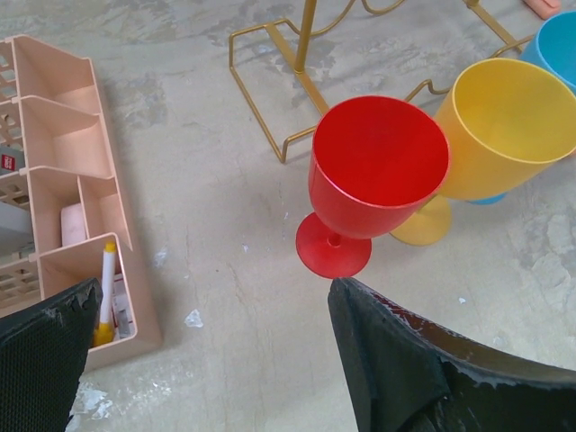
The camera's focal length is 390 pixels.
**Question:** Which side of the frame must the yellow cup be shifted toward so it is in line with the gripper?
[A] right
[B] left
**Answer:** [B]

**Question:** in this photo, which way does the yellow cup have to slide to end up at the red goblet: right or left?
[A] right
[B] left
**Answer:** [B]

